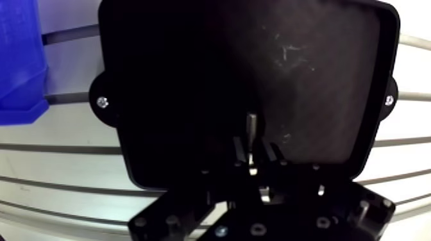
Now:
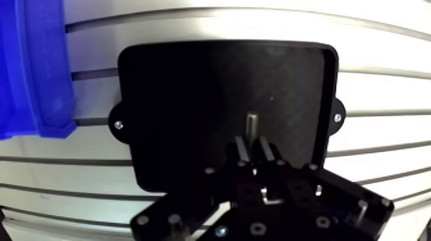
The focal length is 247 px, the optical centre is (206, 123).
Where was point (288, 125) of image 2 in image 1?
[331, 107]
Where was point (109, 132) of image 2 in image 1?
[92, 112]
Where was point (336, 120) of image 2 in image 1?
[387, 103]
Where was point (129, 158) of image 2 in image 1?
[118, 145]
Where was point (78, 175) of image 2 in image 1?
[59, 164]
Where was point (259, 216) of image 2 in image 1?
on the gripper
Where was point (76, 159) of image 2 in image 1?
[55, 146]
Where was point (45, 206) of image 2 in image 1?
[28, 198]
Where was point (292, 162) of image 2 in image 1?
[329, 154]
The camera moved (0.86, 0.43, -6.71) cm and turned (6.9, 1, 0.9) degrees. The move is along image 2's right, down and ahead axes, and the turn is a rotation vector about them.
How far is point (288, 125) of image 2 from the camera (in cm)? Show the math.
Same point in image 1: (331, 107)
Lens distortion: too large to triangulate
Depth by eye ≈ 23.5 cm
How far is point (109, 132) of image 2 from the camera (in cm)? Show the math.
Same point in image 1: (92, 112)
Lens distortion: too large to triangulate
Depth by eye ≈ 24.6 cm
